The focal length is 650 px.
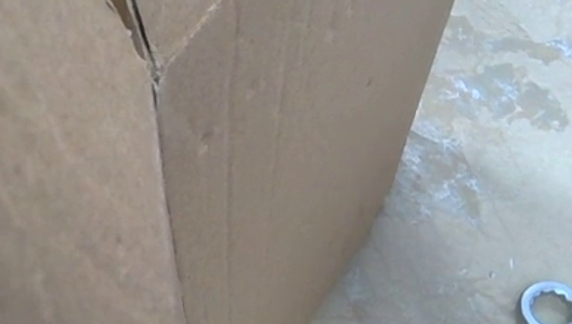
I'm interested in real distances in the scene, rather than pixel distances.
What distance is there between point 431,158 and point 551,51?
0.114 meters

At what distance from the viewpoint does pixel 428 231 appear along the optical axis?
1.196 feet

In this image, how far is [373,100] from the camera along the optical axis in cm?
25.1

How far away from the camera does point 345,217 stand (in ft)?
0.969

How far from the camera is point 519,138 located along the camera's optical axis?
400 millimetres

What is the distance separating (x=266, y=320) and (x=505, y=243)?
17.2 centimetres

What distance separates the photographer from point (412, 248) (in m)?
0.358

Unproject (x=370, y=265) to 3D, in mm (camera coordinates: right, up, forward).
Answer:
(45, -56, 352)

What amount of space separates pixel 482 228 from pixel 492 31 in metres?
0.147

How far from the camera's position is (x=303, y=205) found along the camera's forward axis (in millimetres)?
220

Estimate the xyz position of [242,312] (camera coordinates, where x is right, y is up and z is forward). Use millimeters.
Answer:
(-14, -49, 205)

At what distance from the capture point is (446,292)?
344 mm

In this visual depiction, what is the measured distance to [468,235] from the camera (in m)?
0.363

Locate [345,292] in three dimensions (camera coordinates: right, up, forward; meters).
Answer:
(0.031, -0.069, 0.343)

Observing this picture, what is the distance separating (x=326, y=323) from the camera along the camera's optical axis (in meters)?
0.333
